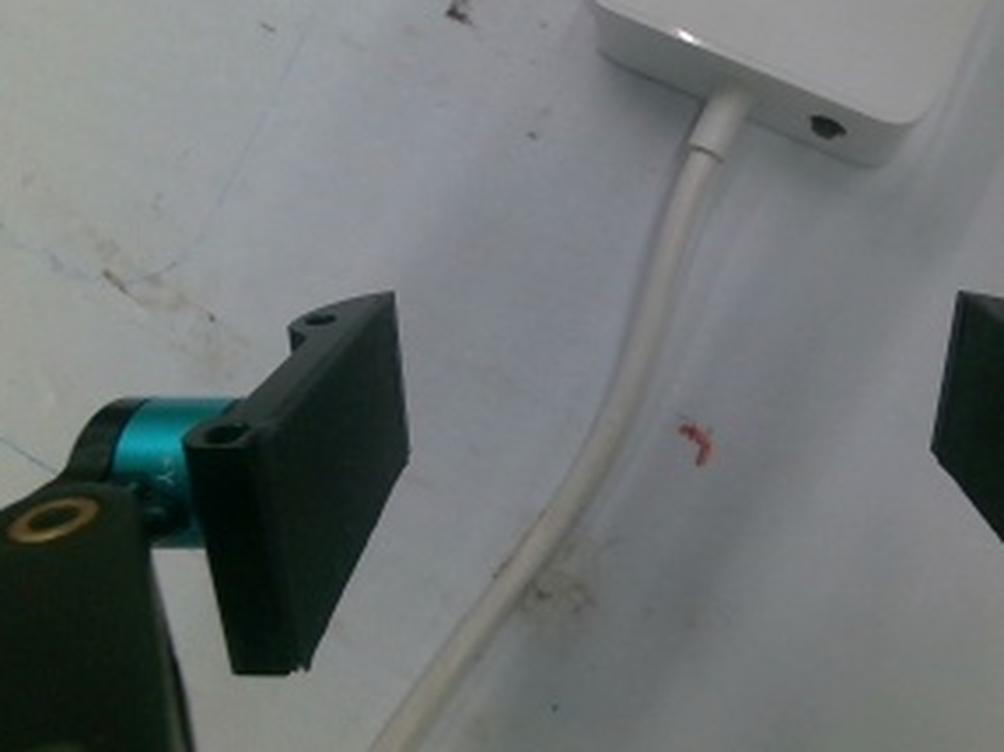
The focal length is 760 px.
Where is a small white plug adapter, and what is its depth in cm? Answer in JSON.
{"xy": [809, 8], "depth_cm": 17.1}
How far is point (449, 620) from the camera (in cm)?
19.7
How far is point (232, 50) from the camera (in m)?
0.221
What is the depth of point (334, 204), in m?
0.212
